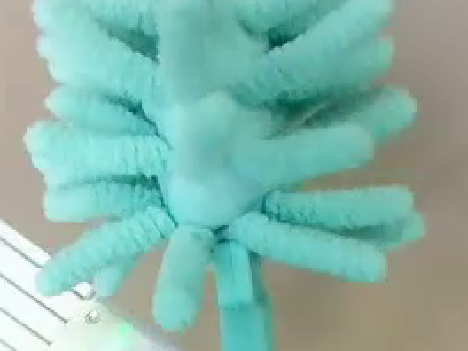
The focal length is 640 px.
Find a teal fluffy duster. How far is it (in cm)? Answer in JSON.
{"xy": [215, 4], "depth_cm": 9.5}
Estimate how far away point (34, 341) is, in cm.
55.3
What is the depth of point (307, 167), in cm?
10.3
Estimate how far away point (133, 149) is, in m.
0.110
